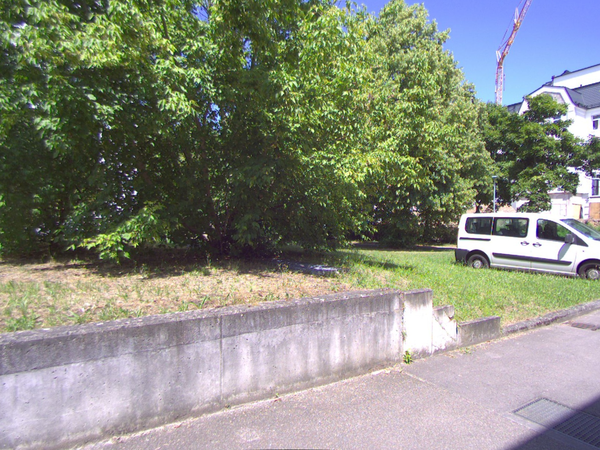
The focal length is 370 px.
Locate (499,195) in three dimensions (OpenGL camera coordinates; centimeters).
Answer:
(1478, 213, -2766)

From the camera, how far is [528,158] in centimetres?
2750

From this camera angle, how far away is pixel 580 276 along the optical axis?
9.17m

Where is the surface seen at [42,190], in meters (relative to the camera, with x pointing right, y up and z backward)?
(-3.94, 0.51, -5.60)

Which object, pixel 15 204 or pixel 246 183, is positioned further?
pixel 15 204

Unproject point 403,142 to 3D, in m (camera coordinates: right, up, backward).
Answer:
(2.04, 1.56, -7.32)

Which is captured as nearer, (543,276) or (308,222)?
(308,222)

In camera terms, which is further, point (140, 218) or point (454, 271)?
point (454, 271)

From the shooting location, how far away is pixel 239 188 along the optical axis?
244 inches

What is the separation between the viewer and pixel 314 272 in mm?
5608

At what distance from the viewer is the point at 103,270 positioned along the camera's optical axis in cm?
520

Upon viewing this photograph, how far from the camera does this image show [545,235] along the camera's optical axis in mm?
11021

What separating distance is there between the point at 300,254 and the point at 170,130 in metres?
4.40

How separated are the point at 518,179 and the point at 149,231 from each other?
86.1 feet

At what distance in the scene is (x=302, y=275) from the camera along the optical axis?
17.6 ft

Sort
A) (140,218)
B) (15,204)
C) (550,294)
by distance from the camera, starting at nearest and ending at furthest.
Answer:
(140,218) < (15,204) < (550,294)

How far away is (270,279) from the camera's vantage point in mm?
4730

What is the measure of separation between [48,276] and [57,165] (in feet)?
8.36

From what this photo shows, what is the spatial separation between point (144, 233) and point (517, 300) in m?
6.35

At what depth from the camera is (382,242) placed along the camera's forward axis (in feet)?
72.0

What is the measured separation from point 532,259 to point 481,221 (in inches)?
119

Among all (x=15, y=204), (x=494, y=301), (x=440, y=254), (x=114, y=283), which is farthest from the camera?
(x=440, y=254)

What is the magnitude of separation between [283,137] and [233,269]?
2164 mm
